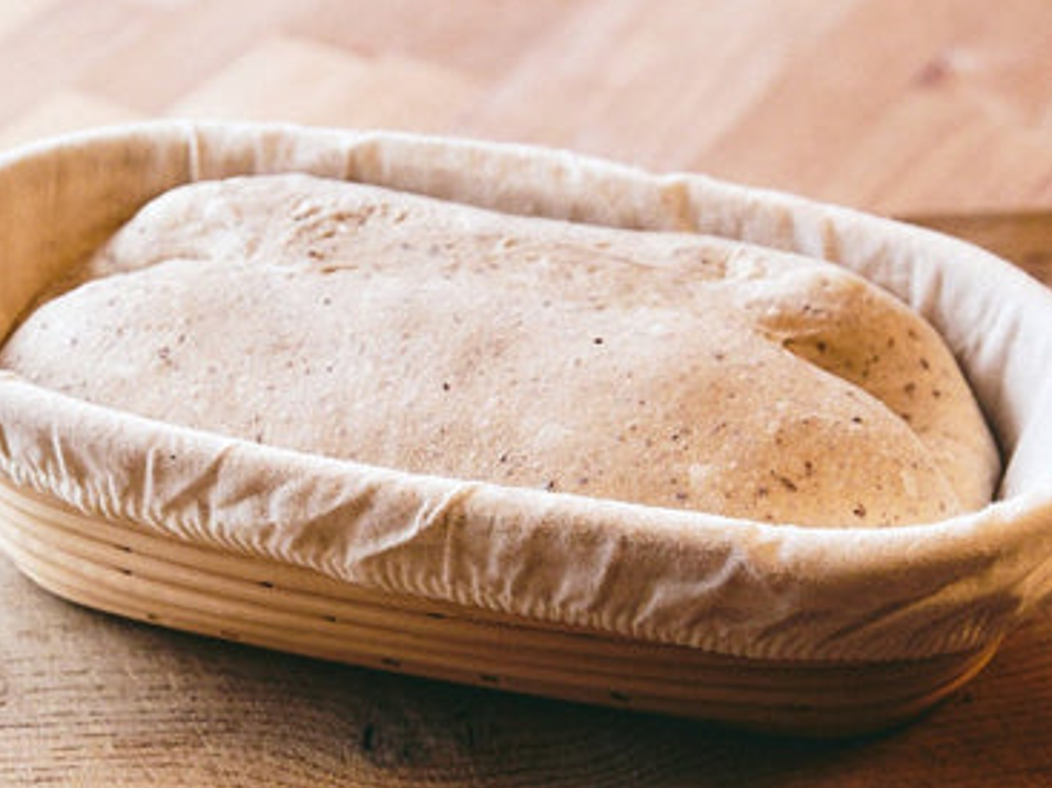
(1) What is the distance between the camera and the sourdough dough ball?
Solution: About 633 millimetres
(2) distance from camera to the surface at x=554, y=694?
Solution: About 644 millimetres
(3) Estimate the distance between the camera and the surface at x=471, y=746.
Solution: About 651 millimetres
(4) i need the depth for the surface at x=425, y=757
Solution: About 649 millimetres
